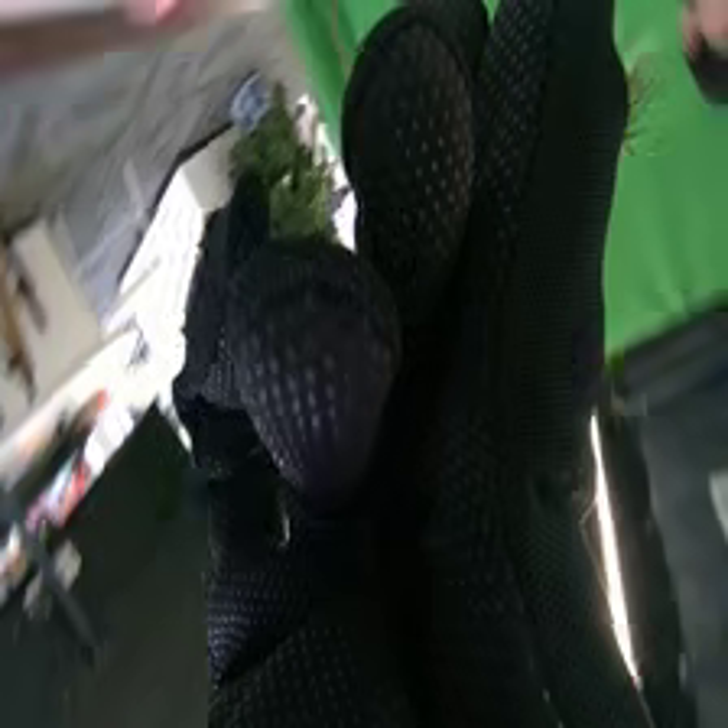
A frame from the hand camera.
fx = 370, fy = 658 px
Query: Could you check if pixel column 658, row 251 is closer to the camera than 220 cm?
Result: Yes
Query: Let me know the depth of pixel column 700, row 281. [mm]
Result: 1119 mm.
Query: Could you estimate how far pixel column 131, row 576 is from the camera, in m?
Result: Close to 0.600 m.
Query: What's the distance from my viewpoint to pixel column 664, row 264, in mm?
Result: 1147 mm from the camera.
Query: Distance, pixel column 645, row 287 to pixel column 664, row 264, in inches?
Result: Around 2.5 in.
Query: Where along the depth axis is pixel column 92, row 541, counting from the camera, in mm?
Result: About 586 mm from the camera.
